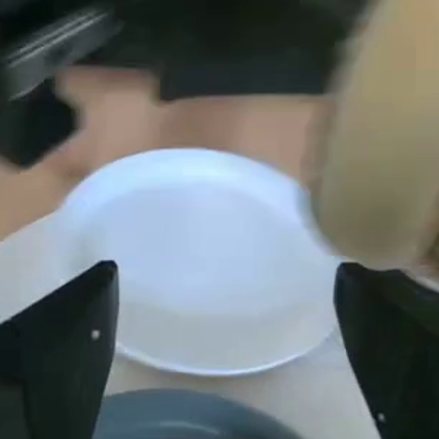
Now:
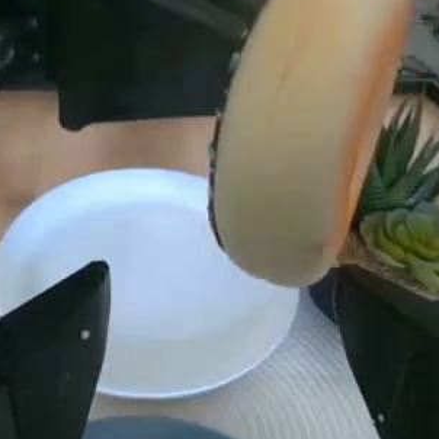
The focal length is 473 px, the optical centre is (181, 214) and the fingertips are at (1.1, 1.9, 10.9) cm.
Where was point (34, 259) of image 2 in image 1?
[88, 229]
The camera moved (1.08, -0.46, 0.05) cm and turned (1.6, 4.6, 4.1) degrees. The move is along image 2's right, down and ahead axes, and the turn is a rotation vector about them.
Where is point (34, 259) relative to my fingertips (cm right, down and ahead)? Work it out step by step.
In image 1: (88, 229)
Lens distortion: small
With the camera's turn undone = (88, 229) rotated by (-1.6, -4.6, -4.1) degrees = (50, 251)
Shift in x = 50 - 34 = 16 px
Pixels from centre = 50 - 181 = -131 px
Depth = (focal length * move right - pixels from centre * move ahead) / shift = (473 * 1.08 - (-131) * 0.05) / 16 = (510.84 - (-6.55)) / 16 = 517.39 / 16 = 32.3 cm
Right of the camera = (x - centre x) * depth / focal length = (34 - 181) * 32.3 / 473 = -10.0 cm
Down from the camera = (y - centre y) * depth / focal length = (259 - 214) * 32.3 / 473 = 3.1 cm
From the fingertips = (right, down, depth) - fingertips = (-10.0, 3.1, 32.3) - (1.1, 1.9, 10.9) = (-11.1, 1.2, 21.4) cm
If I closed now, would that point be between the fingertips? no
